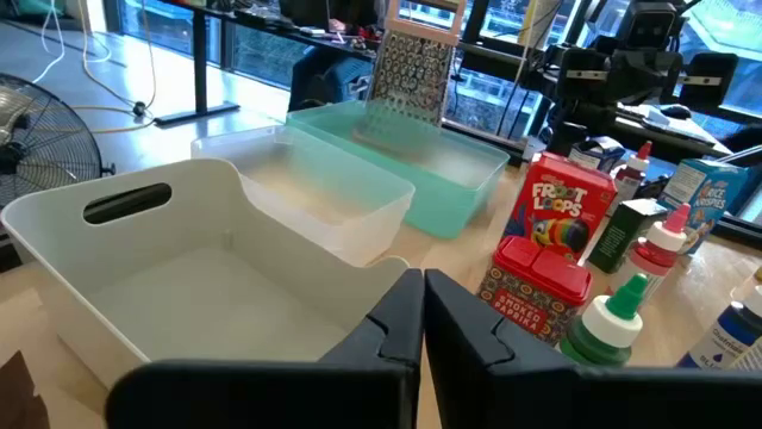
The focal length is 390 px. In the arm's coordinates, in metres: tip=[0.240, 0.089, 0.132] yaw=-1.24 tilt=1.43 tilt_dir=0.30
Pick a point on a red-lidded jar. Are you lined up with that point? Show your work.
Red-lidded jar: pixel (536, 285)
Going straight down, the gripper lands: below the picture
Offset right in the picture ~ 0.110 m
Offset up in the picture ~ 0.119 m
Picture right, in the arm's axes = (cos(yaw), sin(yaw)) = (cos(-1.24), sin(-1.24)) = (0.325, -0.946)
Picture up, in the arm's axes = (-sin(yaw), cos(yaw)) = (0.946, 0.325)
Move = offset right * picture right + offset up * picture up = 0.110 * (0.325, -0.946) + 0.119 * (0.946, 0.325) = (0.148, -0.065) m
Goal = tip + move = (0.240, 0.089) + (0.148, -0.065) = (0.388, 0.024) m
Length of the move = sqrt(0.148**2 + (-0.065)**2) = 0.162 m
Lined up (within 0.02 m)? 0.162 >= 0.02, so no
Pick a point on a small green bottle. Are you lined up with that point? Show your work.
Small green bottle: pixel (601, 334)
Going straight down, the gripper lands: below the picture
Offset right in the picture ~ 0.127 m
Offset up in the picture ~ 0.069 m
Picture right, in the arm's axes = (cos(yaw), sin(yaw)) = (cos(-1.24), sin(-1.24)) = (0.325, -0.946)
Picture up, in the arm's axes = (-sin(yaw), cos(yaw)) = (0.946, 0.325)
Move = offset right * picture right + offset up * picture up = 0.127 * (0.325, -0.946) + 0.069 * (0.946, 0.325) = (0.107, -0.098) m
Goal = tip + move = (0.240, 0.089) + (0.107, -0.098) = (0.347, -0.009) m
Length of the move = sqrt(0.107**2 + (-0.098)**2) = 0.145 m
Lined up (within 0.02 m)? 0.145 >= 0.02, so no
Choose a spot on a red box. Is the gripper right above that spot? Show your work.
Red box: pixel (567, 194)
Going straight down, the gripper lands: below the picture
Offset right in the picture ~ 0.162 m
Offset up in the picture ~ 0.219 m
Picture right, in the arm's axes = (cos(yaw), sin(yaw)) = (cos(-1.24), sin(-1.24)) = (0.325, -0.946)
Picture up, in the arm's axes = (-sin(yaw), cos(yaw)) = (0.946, 0.325)
Move = offset right * picture right + offset up * picture up = 0.162 * (0.325, -0.946) + 0.219 * (0.946, 0.325) = (0.260, -0.082) m
Goal = tip + move = (0.240, 0.089) + (0.260, -0.082) = (0.500, 0.007) m
Length of the move = sqrt(0.260**2 + (-0.082)**2) = 0.273 m
Lined up (within 0.02 m)? 0.273 >= 0.02, so no
